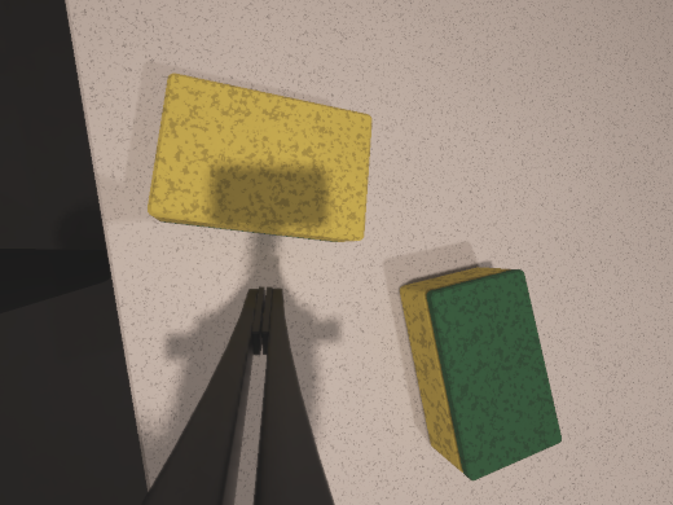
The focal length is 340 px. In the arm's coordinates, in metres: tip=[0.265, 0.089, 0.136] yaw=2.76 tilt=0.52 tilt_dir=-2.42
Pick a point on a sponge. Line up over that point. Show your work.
Sponge: pixel (259, 162)
Spot straight below the gripper: (244, 280)
Gap right in the image ≈ 0.004 m
Gap up in the image ≈ 0.060 m
Image right, in the arm's axes = (cos(yaw), sin(yaw)) = (cos(2.76), sin(2.76)) = (-0.928, 0.372)
Image up, in the arm's axes = (-sin(yaw), cos(yaw)) = (-0.372, -0.928)
Move = gap right × image right + gap up × image up = 0.004 × (-0.928, 0.372) + 0.060 × (-0.372, -0.928) = (-0.026, -0.054) m
Target = tip + move = (0.265, 0.089) + (-0.026, -0.054) = (0.239, 0.035) m
Length of the move = √((-0.026)² + (-0.054)²) = 0.060 m
Lined up to begin with (within 0.02 m)? 0.060 ≥ 0.02, so no
